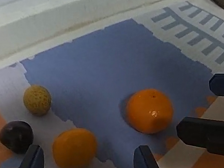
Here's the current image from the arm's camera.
1. Would you mind estimating how wide the bumpy yellowish fruit located at (38, 100) is (cm)? Digits only.
2.6
2. Tell me the distance from the viewpoint to the dark plum located at (16, 136). Report lengths in cm. Digits only.
17.0
3. Between the bumpy yellowish fruit located at (38, 100) and the patterned mat located at (84, 60), which is nearer the lens?
bumpy yellowish fruit
